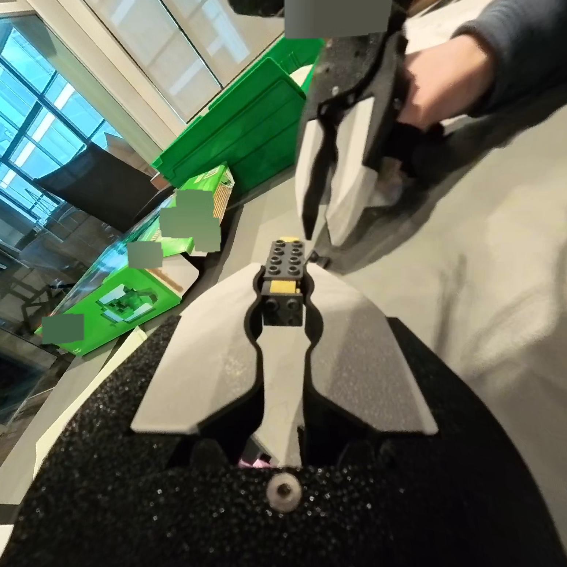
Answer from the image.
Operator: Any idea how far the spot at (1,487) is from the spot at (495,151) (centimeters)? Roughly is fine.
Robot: 61 centimeters
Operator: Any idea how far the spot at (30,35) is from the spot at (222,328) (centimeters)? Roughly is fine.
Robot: 483 centimeters
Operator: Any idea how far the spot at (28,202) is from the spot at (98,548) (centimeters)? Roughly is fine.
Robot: 565 centimeters
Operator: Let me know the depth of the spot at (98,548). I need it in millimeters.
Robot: 43 millimeters
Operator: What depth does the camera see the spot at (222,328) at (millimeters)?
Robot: 90 millimeters
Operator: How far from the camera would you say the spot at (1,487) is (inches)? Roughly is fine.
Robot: 14 inches
